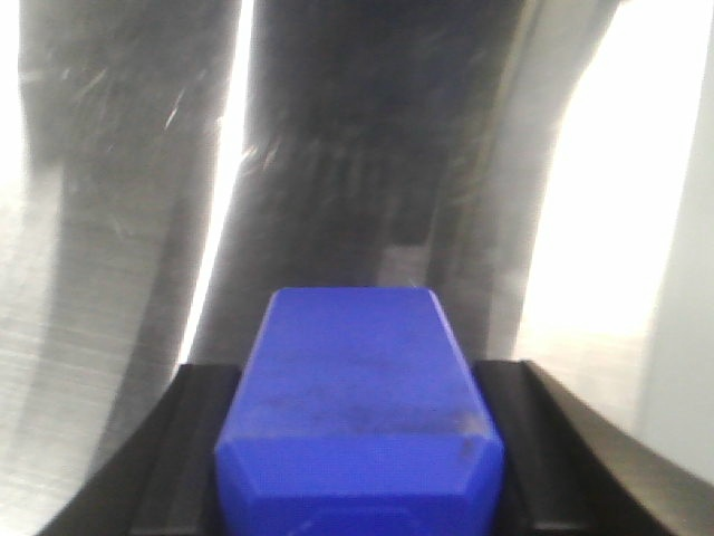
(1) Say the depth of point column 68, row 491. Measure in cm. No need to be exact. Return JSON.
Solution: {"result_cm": 22}
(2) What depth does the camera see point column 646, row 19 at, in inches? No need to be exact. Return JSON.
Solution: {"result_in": 10}
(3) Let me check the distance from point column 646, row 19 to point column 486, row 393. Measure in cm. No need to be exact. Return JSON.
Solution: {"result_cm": 24}
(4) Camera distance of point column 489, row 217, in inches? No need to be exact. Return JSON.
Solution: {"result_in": 10}
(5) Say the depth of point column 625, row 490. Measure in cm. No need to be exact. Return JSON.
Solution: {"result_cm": 7}
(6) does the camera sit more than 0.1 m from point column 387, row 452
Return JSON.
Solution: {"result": false}
